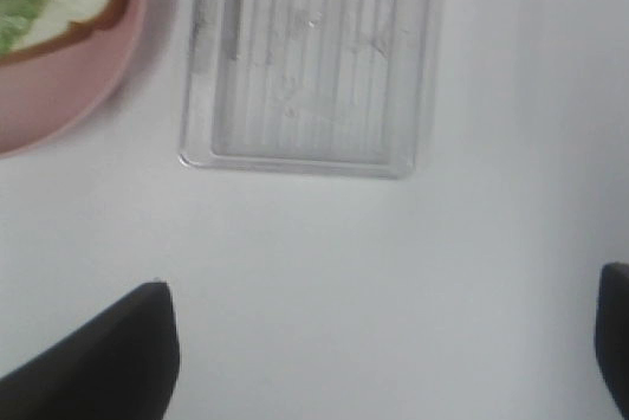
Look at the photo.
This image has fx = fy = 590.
Along the gripper's axis, how far is the plate at (51, 90) ahead of the jaws (cm)? A rough figure will do. Reply in plain English. 25 cm in the pointing direction.
Lateral offset direction of the plate at (51, 90) relative to the TCP: left or right? Reply in plain English. Left.
